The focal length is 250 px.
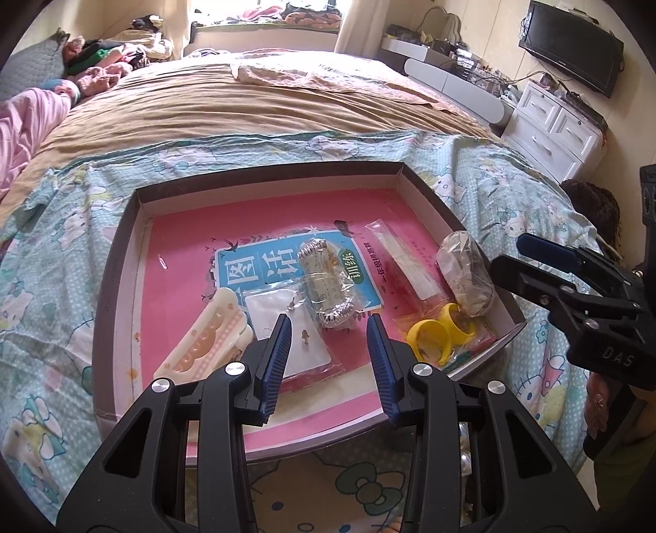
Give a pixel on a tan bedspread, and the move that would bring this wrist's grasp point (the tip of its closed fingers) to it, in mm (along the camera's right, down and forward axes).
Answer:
[245, 106], offset (-161, -341, 283)

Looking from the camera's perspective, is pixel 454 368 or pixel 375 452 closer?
pixel 375 452

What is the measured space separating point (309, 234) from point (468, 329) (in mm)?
159

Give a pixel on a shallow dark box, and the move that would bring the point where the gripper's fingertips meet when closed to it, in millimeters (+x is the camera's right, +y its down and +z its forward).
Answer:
(123, 261), offset (-163, -35, 23)

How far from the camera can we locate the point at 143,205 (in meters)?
0.196

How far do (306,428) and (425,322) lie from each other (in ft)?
0.352

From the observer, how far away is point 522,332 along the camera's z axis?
0.196m

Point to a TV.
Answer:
(574, 53)

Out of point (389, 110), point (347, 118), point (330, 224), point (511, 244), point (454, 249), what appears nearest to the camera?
point (454, 249)

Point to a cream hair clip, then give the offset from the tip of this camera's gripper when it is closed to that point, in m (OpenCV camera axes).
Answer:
[204,340], offset (-0.070, 0.010, -0.004)

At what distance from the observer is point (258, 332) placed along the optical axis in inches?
5.96

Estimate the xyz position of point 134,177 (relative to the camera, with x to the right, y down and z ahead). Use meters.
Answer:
(-0.256, -0.112, 0.250)

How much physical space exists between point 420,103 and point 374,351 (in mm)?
788

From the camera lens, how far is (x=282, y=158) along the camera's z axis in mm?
312

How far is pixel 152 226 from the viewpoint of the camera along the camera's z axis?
0.204m

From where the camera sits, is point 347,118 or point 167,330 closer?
point 167,330

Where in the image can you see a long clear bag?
[405, 261]

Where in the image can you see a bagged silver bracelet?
[328, 282]

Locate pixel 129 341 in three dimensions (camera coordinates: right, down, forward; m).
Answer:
(-0.143, 0.057, 0.134)

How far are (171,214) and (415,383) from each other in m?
0.250

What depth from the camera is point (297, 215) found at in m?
0.242

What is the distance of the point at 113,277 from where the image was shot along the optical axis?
137mm

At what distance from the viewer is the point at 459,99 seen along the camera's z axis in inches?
52.22
